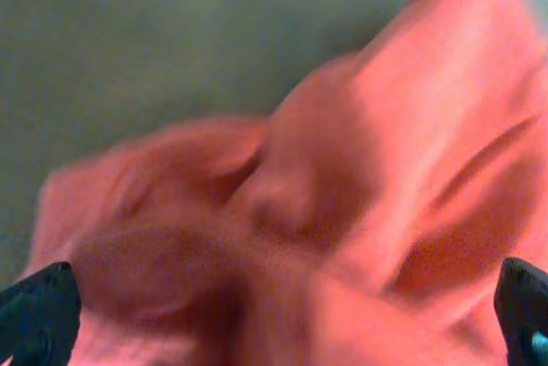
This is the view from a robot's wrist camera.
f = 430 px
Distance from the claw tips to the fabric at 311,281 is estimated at 1.3 centimeters.
